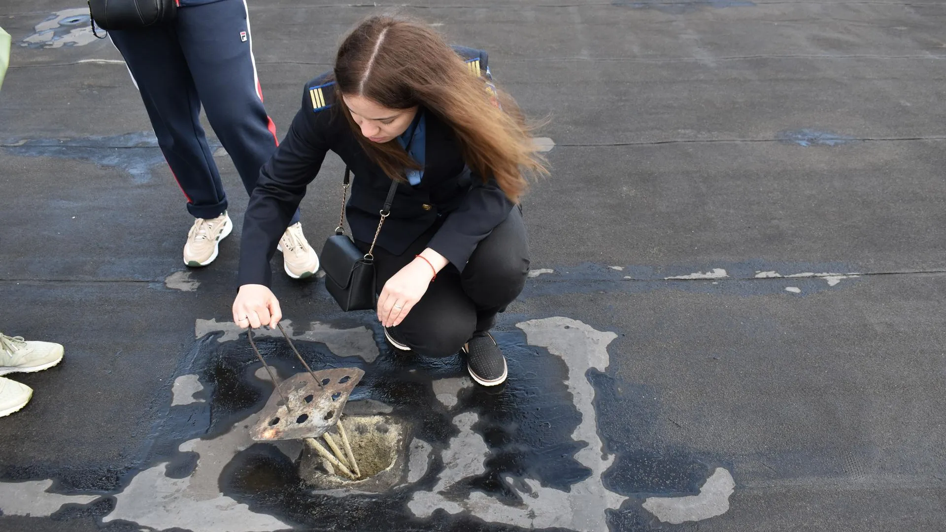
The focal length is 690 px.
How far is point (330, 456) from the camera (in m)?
1.850
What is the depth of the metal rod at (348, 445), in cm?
186.9
